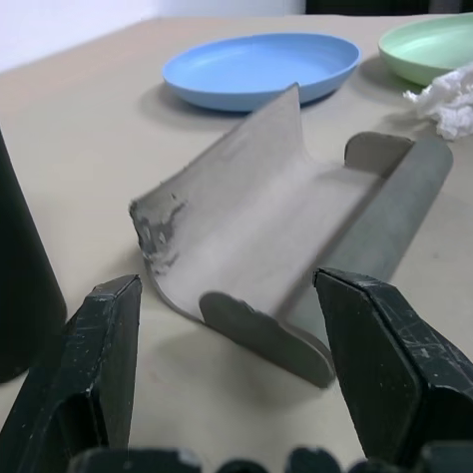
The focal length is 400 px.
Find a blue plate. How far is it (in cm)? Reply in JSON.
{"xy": [322, 67], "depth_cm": 38.8}
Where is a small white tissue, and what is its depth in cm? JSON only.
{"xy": [462, 100], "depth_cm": 24.1}
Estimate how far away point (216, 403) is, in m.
0.14
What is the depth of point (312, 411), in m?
0.13
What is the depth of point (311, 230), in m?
0.20
